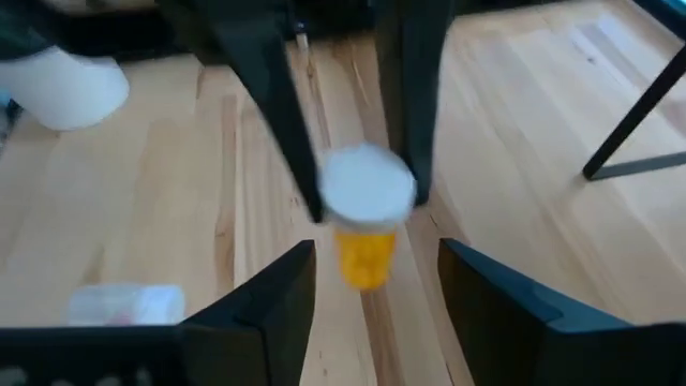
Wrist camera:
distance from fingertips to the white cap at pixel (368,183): 0.025 metres.
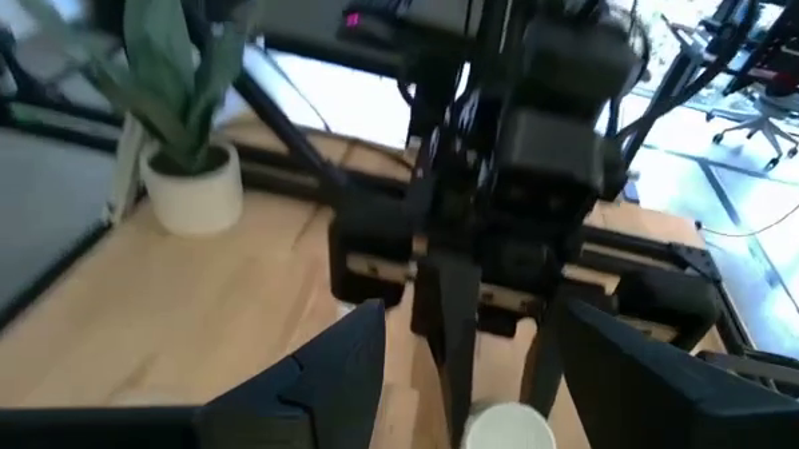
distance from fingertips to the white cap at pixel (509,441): 0.047 metres.
